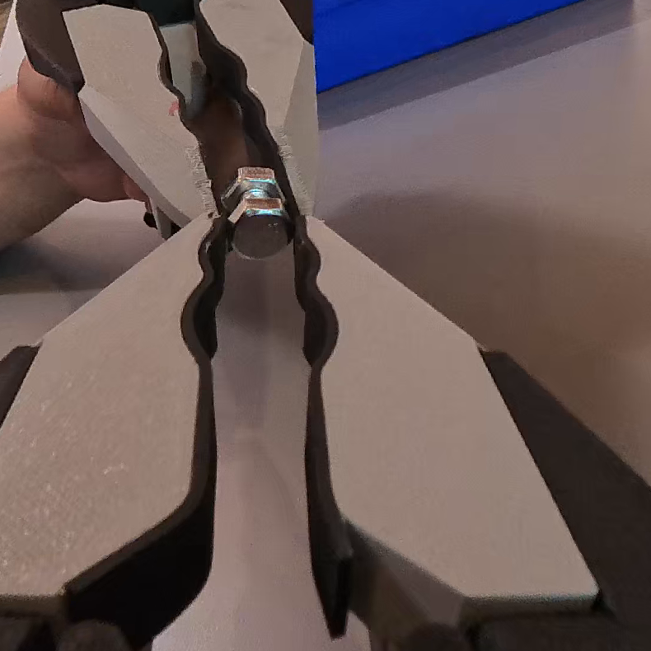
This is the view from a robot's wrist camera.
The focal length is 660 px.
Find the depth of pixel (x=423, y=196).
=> 33.0 cm
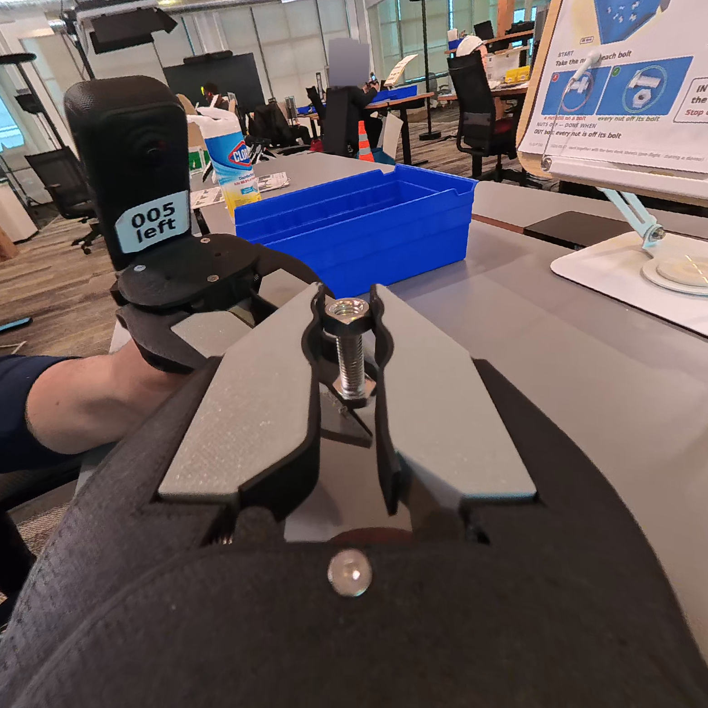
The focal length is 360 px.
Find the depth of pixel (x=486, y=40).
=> 420.2 cm
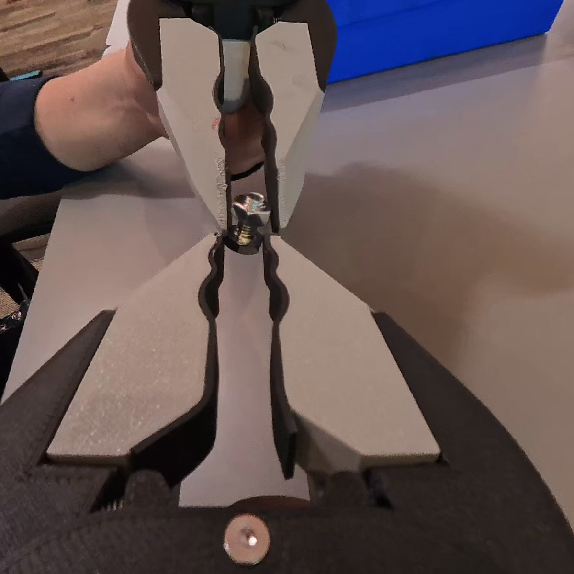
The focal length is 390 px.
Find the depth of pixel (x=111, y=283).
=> 26.6 cm
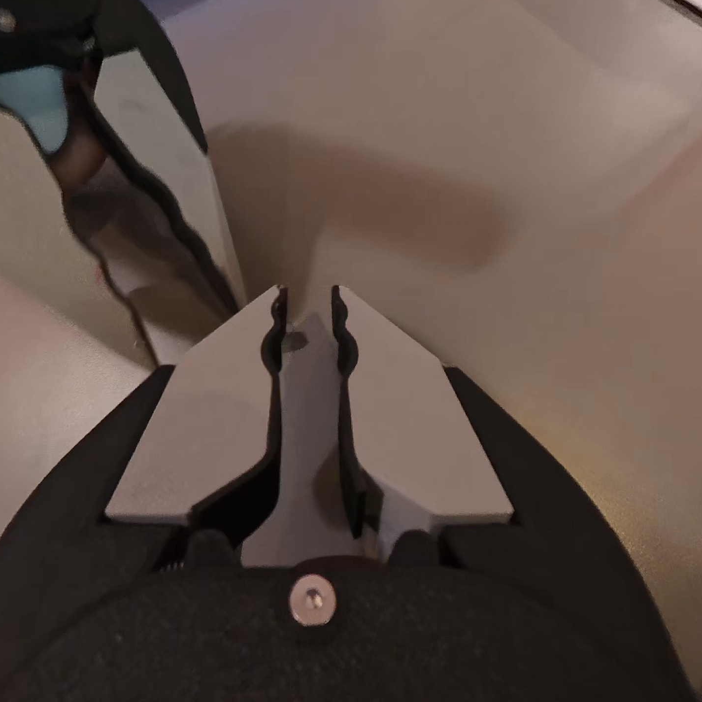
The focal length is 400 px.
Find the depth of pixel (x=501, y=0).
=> 23.5 cm
